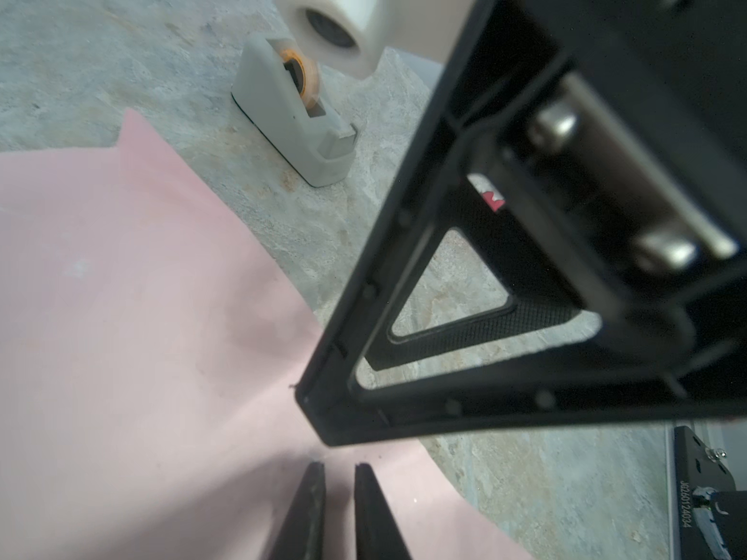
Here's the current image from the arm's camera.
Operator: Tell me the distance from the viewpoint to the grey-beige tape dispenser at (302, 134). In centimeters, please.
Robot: It's 25.4 centimeters away.
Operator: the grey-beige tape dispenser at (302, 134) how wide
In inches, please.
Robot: About 2.3 inches.
